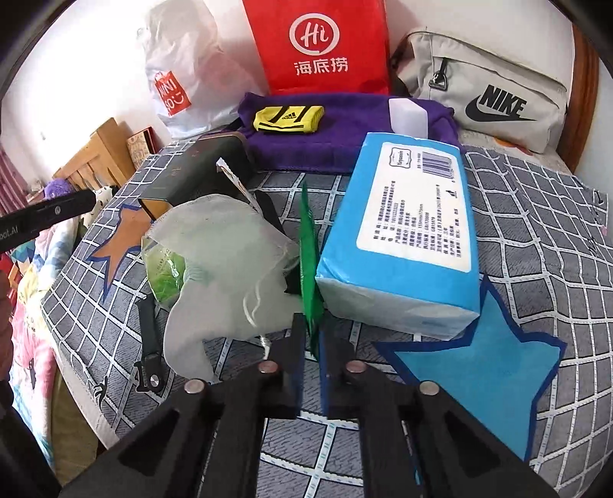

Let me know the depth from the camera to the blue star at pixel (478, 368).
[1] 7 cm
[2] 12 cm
[2]

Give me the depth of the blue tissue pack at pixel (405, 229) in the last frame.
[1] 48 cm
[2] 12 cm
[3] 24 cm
[2]

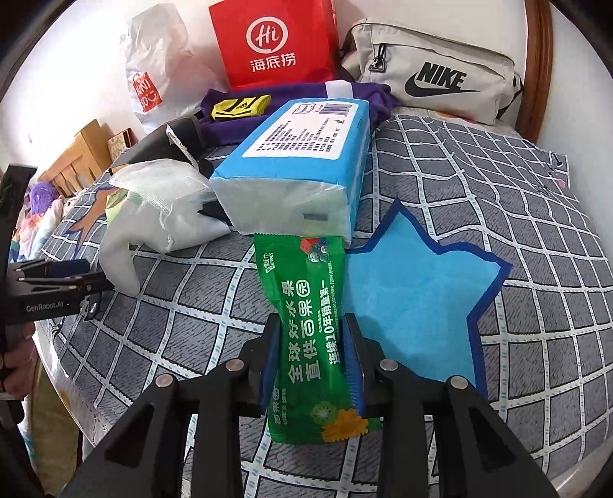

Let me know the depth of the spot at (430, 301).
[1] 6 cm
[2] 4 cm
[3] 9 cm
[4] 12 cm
[4]

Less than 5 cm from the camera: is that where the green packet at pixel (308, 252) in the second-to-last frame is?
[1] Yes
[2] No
[2]

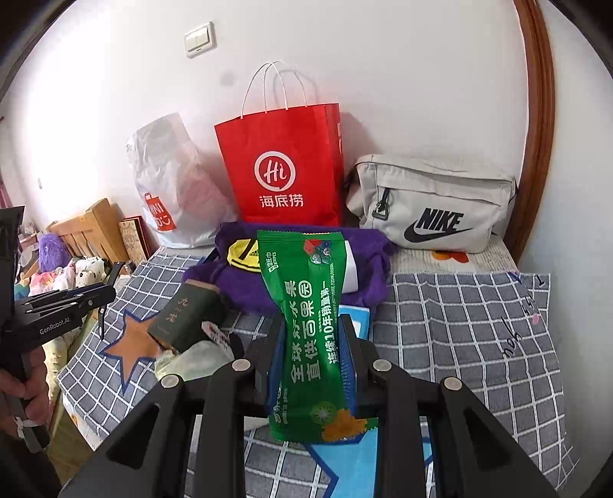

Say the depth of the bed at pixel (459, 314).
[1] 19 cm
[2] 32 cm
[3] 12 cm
[2]

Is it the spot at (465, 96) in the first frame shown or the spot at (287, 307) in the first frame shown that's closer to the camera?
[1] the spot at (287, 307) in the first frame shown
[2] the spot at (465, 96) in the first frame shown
[1]

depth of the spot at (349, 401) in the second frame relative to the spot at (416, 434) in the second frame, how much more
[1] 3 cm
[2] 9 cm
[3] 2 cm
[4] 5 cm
[4]

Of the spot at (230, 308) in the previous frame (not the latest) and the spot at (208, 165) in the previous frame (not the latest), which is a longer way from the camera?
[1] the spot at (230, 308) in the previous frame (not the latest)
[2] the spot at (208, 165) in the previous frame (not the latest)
[2]

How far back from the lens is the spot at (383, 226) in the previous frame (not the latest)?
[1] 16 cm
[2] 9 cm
[1]

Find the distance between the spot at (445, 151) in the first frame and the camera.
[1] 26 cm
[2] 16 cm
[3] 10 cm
[2]

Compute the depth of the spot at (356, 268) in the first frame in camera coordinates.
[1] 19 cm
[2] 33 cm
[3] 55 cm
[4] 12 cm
[4]

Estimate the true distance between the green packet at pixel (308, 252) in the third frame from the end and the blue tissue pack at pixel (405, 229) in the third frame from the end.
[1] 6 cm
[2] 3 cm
[1]

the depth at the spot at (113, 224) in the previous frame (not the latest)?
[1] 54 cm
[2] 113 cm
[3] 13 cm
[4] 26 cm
[3]

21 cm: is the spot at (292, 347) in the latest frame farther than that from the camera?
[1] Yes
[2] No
[2]

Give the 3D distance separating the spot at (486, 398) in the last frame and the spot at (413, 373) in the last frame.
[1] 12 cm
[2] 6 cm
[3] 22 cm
[1]

